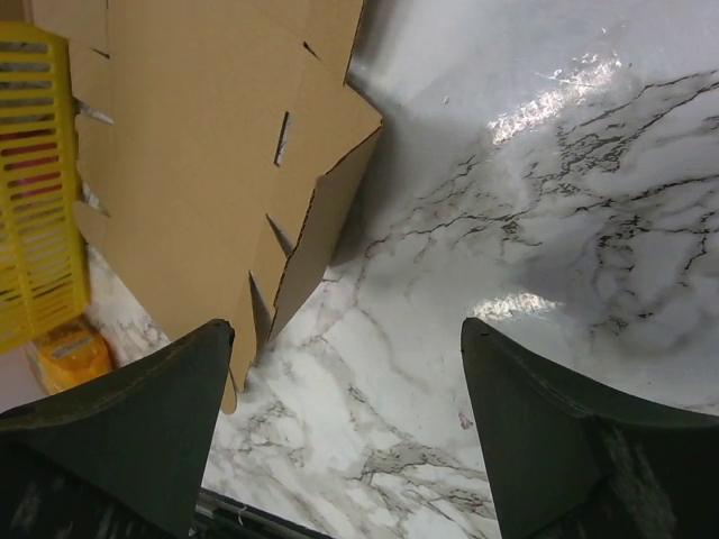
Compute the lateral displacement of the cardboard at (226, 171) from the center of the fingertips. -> 2.8 in left
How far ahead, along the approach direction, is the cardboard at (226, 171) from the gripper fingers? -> ~5.1 in
